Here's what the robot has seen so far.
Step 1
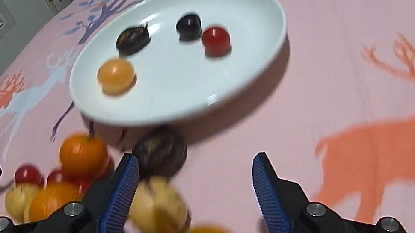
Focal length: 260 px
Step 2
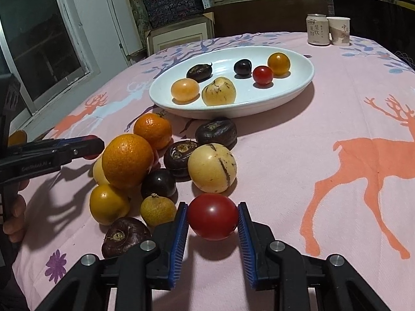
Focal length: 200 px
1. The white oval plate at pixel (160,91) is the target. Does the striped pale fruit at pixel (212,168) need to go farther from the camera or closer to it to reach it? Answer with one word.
Farther.
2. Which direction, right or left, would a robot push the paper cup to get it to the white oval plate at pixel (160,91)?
Left.
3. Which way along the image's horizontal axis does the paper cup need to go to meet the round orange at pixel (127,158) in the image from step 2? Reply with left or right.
Left.
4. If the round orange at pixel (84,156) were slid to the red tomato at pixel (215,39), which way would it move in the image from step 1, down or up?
Up.
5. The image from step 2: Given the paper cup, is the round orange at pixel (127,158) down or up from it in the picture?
Down.
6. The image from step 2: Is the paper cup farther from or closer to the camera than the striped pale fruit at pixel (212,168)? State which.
Farther.
